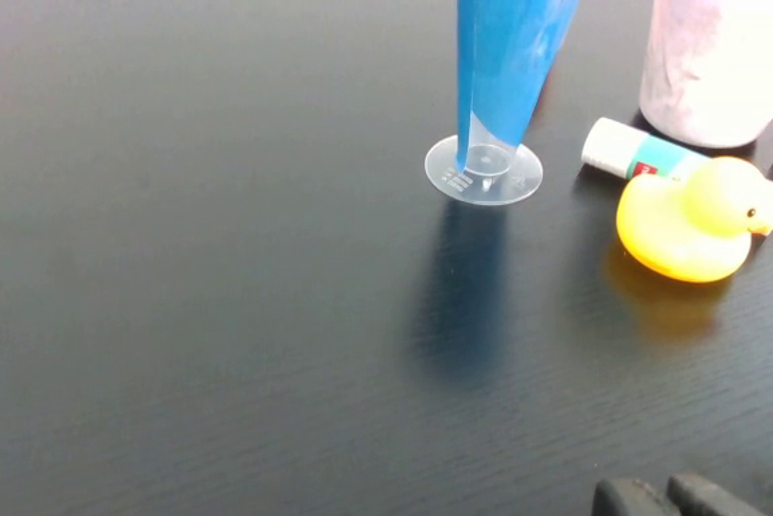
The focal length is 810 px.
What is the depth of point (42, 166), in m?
0.353
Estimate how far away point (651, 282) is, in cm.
31.5
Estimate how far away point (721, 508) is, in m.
0.100
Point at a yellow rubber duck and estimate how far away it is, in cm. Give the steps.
Pixel: (687, 228)
Opposite edges: (688, 179), (710, 280)
Apparent size = √((710 - 688)² + (280 - 179)²) = 103 px
Physical size ≈ 3.8 cm
Depth = focal length · physical size / apparent size = 810 · 3.8 / 103 = 29.9 cm
